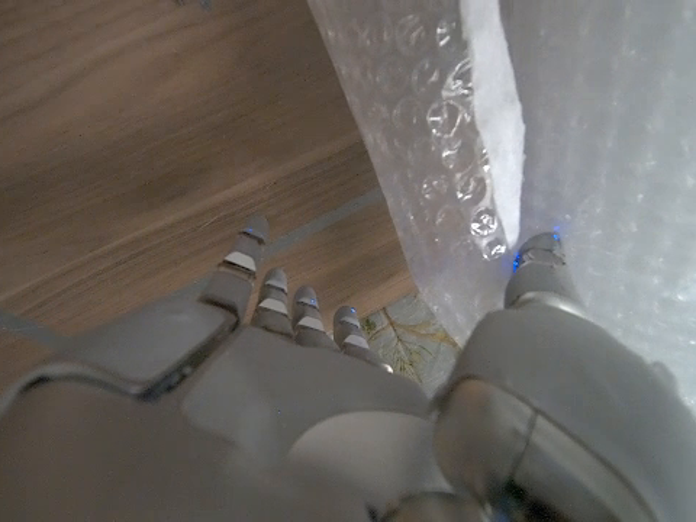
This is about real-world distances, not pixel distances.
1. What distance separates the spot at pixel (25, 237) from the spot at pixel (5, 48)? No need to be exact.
13 centimeters
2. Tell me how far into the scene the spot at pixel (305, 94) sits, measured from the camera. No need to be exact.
26 centimeters
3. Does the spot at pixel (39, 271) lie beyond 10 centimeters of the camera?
yes
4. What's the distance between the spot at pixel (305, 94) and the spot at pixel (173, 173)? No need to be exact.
12 centimeters
